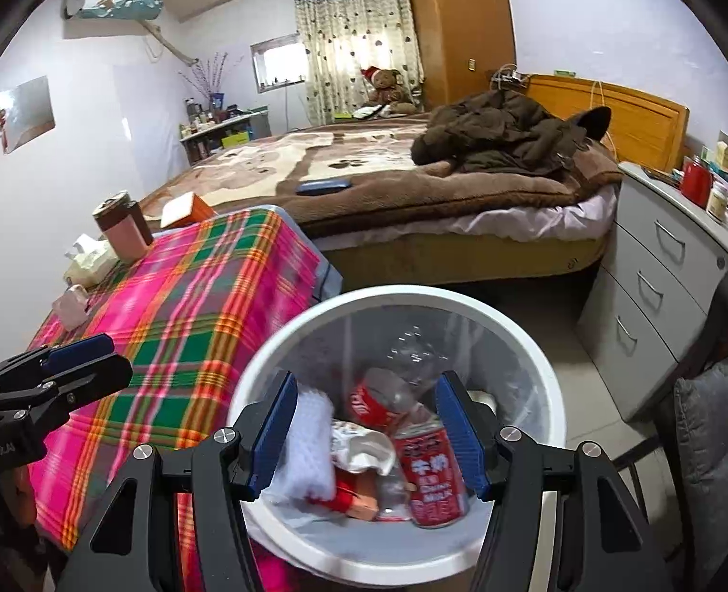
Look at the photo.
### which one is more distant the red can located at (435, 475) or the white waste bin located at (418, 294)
The white waste bin is the farther one.

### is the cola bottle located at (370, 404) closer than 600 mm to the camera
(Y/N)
Y

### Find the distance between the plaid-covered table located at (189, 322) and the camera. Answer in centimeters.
Looks like 27.6 cm.

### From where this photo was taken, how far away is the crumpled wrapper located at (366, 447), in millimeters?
Its depth is about 211 mm.

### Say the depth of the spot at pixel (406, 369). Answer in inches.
That's 10.2 in.

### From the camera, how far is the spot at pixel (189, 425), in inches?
Around 7.1 in.

